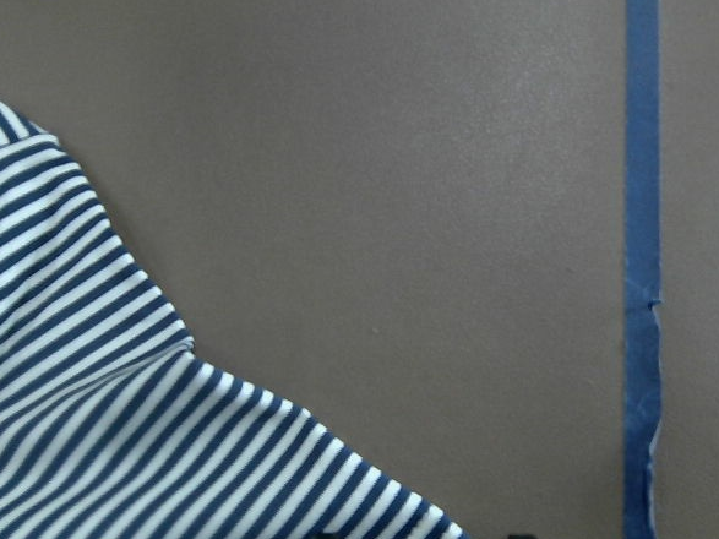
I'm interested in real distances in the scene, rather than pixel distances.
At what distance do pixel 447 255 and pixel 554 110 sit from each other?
0.191 feet

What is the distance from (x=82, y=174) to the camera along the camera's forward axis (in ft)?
0.594

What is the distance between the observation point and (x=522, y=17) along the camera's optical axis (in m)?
0.184

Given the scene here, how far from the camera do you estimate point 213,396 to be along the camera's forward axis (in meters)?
0.159

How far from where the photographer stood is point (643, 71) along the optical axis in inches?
6.98

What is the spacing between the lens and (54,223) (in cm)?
17.5

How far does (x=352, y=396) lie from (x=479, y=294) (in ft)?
0.157

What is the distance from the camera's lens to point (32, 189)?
175 mm

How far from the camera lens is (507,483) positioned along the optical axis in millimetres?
157

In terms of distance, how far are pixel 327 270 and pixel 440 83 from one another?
0.071 m

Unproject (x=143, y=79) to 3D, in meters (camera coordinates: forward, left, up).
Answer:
(0.190, 0.072, 0.064)

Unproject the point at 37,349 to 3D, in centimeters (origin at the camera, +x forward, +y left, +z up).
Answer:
(16.7, 9.3, -2.3)

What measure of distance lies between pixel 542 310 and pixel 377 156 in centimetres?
6.9

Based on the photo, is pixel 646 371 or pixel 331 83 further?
pixel 331 83

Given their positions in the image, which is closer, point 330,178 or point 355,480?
point 355,480

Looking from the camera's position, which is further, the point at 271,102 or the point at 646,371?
the point at 271,102

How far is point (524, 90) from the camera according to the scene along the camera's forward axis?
0.588 ft

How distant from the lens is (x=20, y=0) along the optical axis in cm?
19.9

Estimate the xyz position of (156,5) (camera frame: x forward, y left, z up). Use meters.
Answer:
(0.195, 0.070, 0.091)

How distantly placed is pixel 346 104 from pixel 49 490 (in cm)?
14.1

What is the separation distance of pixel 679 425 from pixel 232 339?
130 millimetres
